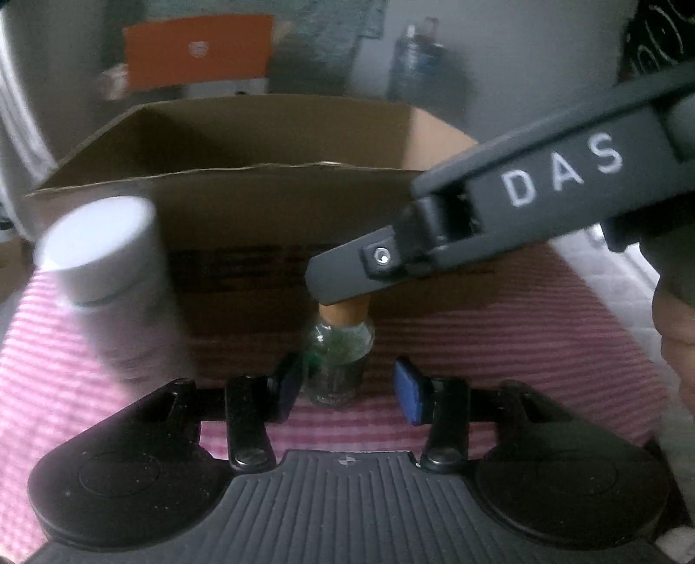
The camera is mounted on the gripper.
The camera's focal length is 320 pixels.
**I'd like the distance from the camera to the pink striped cloth seen at (542, 347). [cm]**
22.5 centimetres from the camera.

**Say the depth of point (404, 80). [cm]**
About 133.3 centimetres.

**From this vantage point, how far off is point (119, 350)? [cm]**
It's about 9.9 centimetres away.

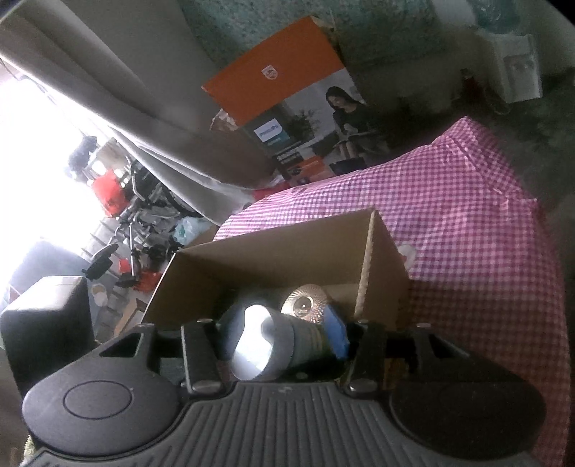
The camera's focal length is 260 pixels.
**I'd like the distance from the camera to point (190, 126). [cm]**
111.3 centimetres from the camera.

**Say the depth of point (430, 126). [cm]**
About 109.7 centimetres.

**From this vantage point, how far off is the grey cylinder seen at (273, 345)? [cm]**
It's about 12.6 centimetres away.

